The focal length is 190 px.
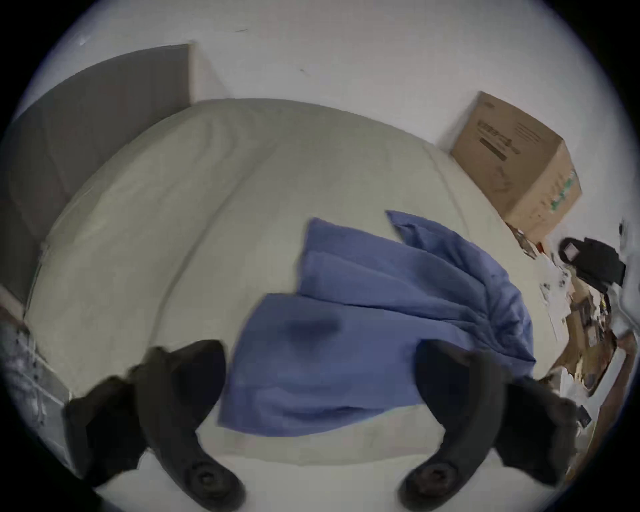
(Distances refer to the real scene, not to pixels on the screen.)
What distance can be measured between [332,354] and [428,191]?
17.67 inches

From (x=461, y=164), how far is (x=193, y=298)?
1.254 meters

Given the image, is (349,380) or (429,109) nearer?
(349,380)

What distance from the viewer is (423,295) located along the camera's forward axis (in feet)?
0.694

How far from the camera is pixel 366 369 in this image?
15.2cm

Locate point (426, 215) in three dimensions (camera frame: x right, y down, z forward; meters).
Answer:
(0.216, -0.085, 0.343)

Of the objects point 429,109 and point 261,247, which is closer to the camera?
point 261,247

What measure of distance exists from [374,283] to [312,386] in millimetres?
128

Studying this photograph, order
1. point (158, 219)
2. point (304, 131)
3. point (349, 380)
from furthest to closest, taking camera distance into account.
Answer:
point (304, 131) → point (158, 219) → point (349, 380)

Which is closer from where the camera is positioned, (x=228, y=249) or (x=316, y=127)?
(x=228, y=249)

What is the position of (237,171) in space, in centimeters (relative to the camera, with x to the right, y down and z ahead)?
(-14.7, -15.2, 29.4)

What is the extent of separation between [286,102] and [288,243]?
849 mm

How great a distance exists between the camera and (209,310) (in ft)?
0.533

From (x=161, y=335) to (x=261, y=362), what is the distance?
0.350ft

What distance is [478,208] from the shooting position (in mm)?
479

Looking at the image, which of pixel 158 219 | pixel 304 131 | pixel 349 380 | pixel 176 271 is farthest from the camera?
pixel 304 131

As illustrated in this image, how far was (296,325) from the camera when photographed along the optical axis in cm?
16.8

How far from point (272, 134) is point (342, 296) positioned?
17.23 inches

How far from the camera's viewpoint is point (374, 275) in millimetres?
215

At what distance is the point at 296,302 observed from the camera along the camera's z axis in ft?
0.596

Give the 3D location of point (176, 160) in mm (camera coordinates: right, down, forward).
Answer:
(-304, -204, 290)

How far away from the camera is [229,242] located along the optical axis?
0.212m

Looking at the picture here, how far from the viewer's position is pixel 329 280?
205mm
